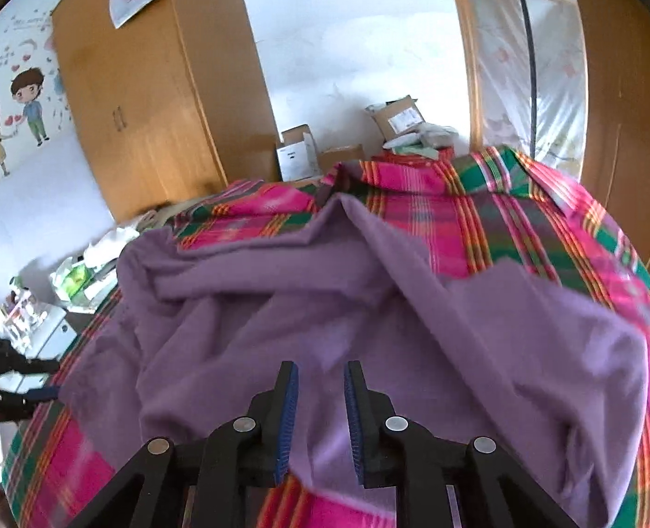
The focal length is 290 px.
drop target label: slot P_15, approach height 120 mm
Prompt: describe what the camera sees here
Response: A gripper with two black fingers points at a rumpled purple cloth on a colourful plaid cover, with wooden furniture, small boxes and a white wall with cartoon pictures behind.

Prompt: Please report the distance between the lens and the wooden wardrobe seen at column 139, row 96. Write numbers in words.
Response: eighty-one centimetres

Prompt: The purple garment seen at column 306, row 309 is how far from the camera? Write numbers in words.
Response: twenty-four centimetres

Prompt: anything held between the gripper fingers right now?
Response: No, the fingers are apart with nothing gripped between them.

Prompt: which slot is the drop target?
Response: The drop target is slot P_15.

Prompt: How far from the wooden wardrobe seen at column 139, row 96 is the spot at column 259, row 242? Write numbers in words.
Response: one hundred five centimetres

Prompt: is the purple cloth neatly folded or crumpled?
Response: It's crumpled and spread loosely over the plaid fabric.

